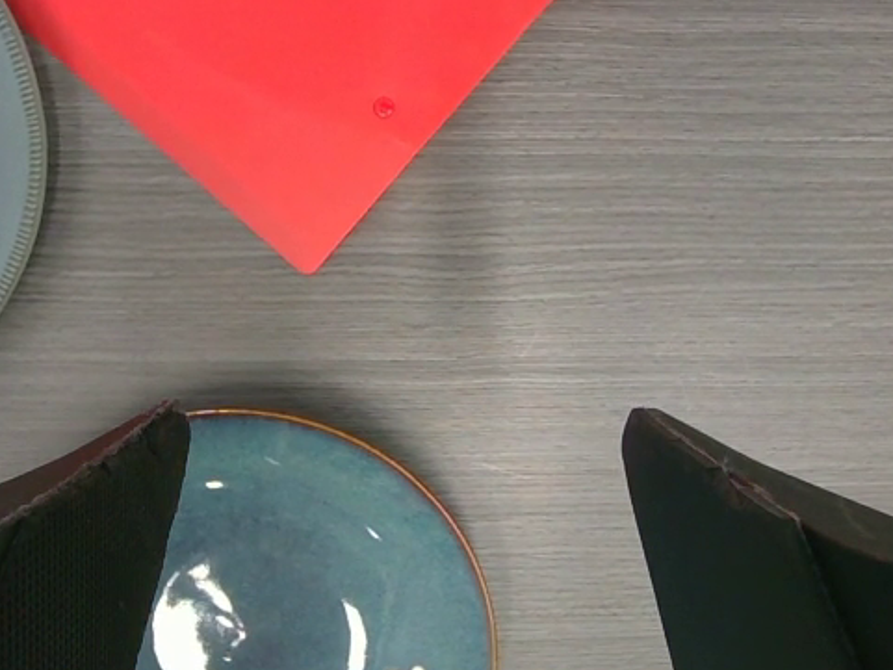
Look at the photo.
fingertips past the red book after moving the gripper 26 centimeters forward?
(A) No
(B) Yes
B
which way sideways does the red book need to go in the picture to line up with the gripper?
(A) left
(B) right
B
